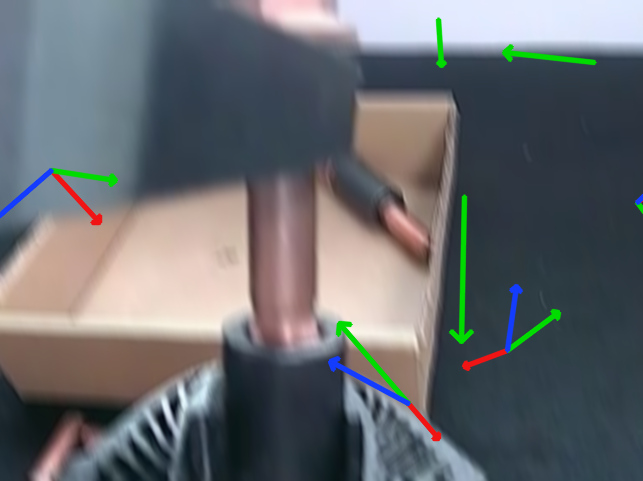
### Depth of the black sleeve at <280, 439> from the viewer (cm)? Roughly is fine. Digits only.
11

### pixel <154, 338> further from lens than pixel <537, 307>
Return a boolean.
False

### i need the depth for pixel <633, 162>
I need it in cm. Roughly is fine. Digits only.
38

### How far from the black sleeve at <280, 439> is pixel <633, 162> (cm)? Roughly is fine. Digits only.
31

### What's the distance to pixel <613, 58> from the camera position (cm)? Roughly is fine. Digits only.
47

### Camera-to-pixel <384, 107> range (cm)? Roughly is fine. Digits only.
36

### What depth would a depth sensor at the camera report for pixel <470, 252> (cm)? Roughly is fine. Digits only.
34

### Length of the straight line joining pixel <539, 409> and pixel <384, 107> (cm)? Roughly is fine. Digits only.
16

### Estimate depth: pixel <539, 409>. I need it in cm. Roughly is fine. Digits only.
27

